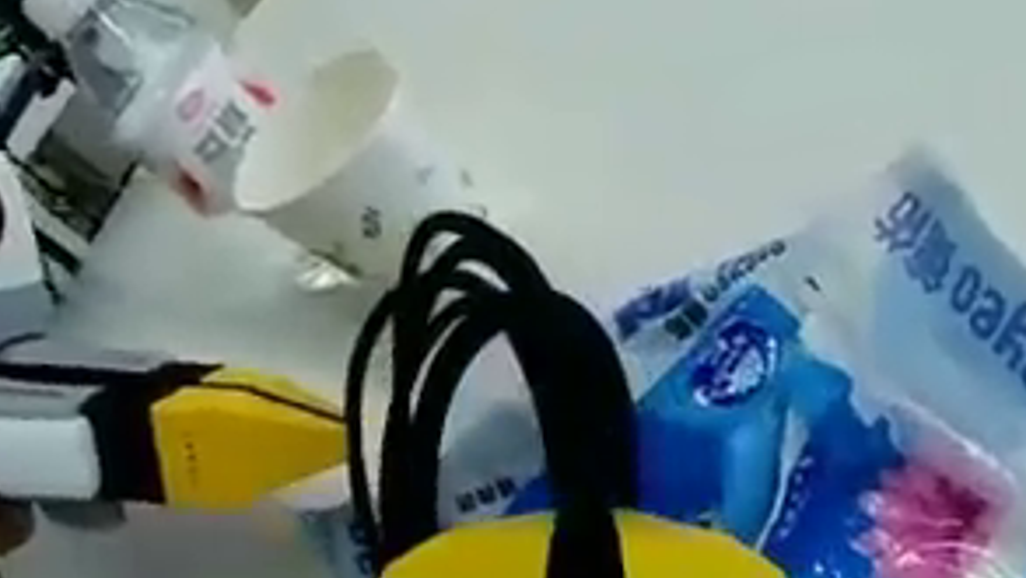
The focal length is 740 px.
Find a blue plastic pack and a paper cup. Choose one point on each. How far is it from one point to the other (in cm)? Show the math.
Blue plastic pack: pixel (870, 397), depth ≈ 13.7 cm
Paper cup: pixel (341, 169), depth ≈ 21.1 cm
Difference in the image plane ≈ 13.6 cm
Depth difference = 21.1 - 13.7 = 7.4 cm
Total distance = √(difference in the image plane² + depth difference²) = √(13.6² + 7.4²) = 15.5 cm
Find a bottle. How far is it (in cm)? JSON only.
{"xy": [169, 92], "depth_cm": 24.0}
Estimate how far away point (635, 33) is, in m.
0.317
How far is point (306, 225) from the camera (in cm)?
22.1
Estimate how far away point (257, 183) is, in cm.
23.9
